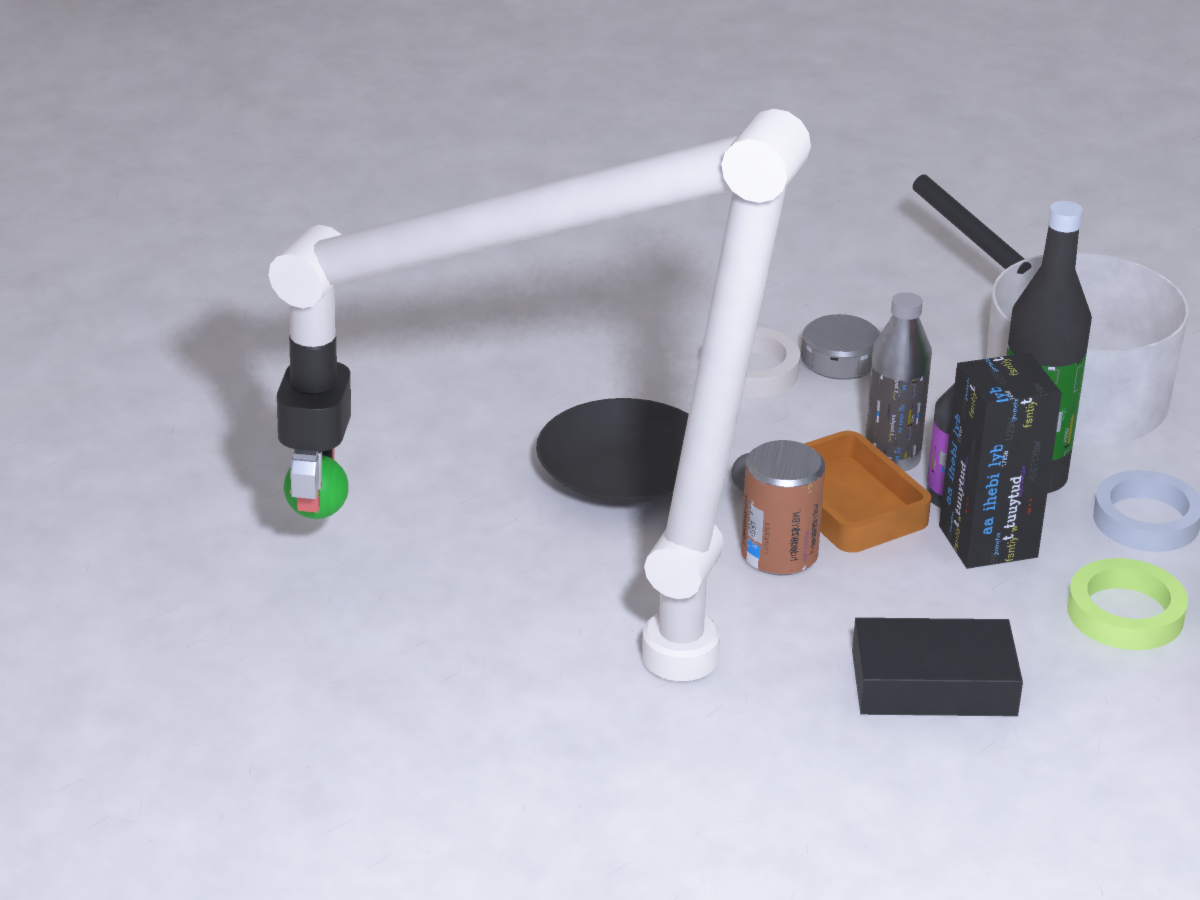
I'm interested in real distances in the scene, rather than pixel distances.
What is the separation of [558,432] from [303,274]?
0.435 metres

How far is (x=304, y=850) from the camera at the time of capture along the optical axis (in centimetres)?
191.2

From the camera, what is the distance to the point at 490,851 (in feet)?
6.277

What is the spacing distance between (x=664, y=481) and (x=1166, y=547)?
49.1 centimetres

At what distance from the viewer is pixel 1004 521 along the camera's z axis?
2.211 meters

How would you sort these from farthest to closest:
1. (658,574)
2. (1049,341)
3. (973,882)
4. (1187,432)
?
(1187,432), (1049,341), (658,574), (973,882)

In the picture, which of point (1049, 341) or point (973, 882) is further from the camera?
point (1049, 341)

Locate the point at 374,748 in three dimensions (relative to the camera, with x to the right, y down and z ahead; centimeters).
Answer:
(-19.3, 25.6, 201.5)

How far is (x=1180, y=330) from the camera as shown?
7.792 ft

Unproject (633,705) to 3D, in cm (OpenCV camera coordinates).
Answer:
(2.9, 22.4, 206.5)

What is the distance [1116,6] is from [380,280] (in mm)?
1251

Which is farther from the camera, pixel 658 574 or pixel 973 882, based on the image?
pixel 658 574

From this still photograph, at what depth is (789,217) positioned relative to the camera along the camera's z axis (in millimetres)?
2799

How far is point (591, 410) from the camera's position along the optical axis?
2.403 meters

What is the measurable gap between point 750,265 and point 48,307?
3.476 feet

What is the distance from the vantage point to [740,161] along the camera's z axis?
1.785 metres

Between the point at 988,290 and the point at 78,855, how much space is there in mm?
1256

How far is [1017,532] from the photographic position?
222.3 cm

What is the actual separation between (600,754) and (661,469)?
0.426 m

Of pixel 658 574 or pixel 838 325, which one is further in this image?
pixel 838 325

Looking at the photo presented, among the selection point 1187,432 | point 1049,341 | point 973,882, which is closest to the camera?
point 973,882

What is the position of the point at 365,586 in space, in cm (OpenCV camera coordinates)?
(-22.0, 12.8, 220.1)

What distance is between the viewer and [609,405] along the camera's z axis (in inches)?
94.79
